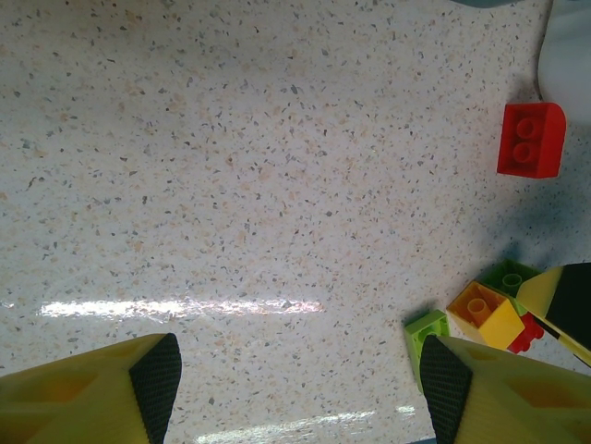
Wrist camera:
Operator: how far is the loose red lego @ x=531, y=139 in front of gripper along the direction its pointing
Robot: 168 millimeters.
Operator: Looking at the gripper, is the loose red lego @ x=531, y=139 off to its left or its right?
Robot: Right, that's it.
